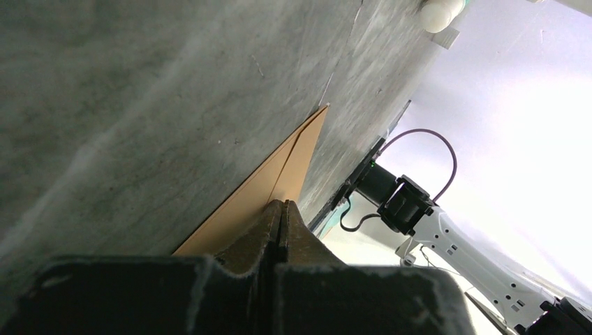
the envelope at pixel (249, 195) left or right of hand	left
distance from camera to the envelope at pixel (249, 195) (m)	0.112
